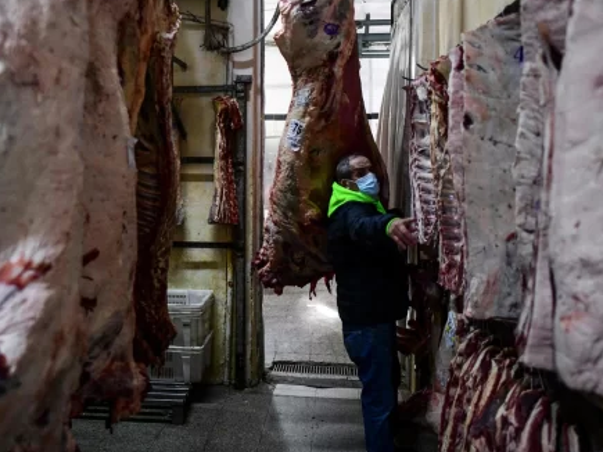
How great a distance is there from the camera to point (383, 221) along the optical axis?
110 inches

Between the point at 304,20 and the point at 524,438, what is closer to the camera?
the point at 524,438

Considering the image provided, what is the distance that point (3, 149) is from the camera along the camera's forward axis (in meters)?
0.91

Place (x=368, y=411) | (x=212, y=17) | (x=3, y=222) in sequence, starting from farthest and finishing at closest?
(x=212, y=17) > (x=368, y=411) > (x=3, y=222)

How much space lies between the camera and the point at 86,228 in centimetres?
119

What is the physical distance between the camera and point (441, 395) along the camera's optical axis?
127 inches

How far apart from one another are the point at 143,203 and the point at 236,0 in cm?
273

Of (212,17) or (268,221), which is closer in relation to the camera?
(268,221)

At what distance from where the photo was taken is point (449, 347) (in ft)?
9.60

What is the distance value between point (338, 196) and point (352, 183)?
0.34ft

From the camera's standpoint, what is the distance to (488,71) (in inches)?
59.1

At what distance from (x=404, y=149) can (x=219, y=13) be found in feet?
5.50

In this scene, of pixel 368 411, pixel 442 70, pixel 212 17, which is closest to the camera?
pixel 442 70

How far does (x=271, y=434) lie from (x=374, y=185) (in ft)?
5.33

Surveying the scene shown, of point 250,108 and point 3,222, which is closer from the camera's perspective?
point 3,222

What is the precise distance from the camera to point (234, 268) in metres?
4.28

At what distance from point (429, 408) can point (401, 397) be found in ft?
2.93

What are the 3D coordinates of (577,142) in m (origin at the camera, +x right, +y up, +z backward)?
(0.42, 0.13, -0.93)

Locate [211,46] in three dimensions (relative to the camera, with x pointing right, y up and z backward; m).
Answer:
(-0.65, 1.28, -4.13)

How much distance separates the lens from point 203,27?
416 cm

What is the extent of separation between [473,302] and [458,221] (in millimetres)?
418

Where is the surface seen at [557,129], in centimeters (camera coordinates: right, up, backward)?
(41, 16, -98)

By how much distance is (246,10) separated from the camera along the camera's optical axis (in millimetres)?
4140
